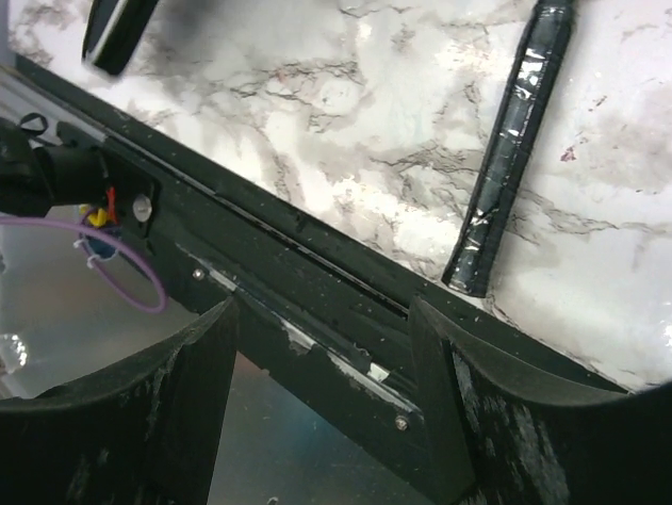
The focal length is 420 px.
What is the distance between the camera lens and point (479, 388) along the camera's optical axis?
7.7 centimetres

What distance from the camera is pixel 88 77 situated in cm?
47.6

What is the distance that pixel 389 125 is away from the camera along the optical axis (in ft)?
0.955

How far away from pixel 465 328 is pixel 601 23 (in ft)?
0.637

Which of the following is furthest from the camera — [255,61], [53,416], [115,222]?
[115,222]

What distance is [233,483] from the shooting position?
0.447 metres

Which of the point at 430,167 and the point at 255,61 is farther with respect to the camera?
the point at 255,61

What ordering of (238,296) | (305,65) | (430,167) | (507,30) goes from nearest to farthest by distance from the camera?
1. (507,30)
2. (430,167)
3. (305,65)
4. (238,296)

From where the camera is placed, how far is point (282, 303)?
1.222 ft

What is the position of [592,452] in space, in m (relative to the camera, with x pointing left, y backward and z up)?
(-0.030, -0.048, -0.023)

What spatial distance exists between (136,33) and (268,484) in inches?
16.57

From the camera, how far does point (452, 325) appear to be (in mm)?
116

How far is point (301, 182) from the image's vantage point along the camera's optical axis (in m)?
0.340

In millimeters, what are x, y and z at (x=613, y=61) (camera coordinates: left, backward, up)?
(-147, -218, 101)

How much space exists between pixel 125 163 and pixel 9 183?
0.361 feet

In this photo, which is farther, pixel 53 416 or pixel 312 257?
pixel 312 257

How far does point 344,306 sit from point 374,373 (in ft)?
0.190

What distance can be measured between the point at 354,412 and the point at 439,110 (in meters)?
0.243

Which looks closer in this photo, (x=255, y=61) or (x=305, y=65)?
(x=305, y=65)

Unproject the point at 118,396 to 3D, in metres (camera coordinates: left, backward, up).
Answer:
(0.037, -0.071, -0.025)

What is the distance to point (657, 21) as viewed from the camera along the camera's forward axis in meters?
0.207

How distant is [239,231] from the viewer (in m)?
0.389

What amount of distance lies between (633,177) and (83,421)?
262 millimetres
